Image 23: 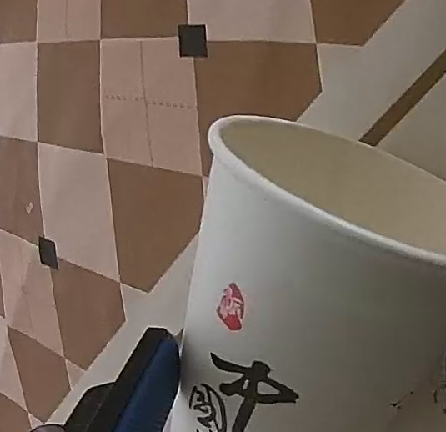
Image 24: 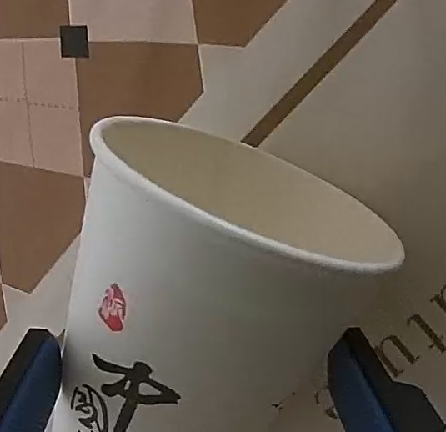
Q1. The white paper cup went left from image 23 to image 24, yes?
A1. Yes.

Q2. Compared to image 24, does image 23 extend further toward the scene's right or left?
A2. Left.

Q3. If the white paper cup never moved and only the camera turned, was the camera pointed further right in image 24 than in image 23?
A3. Yes.

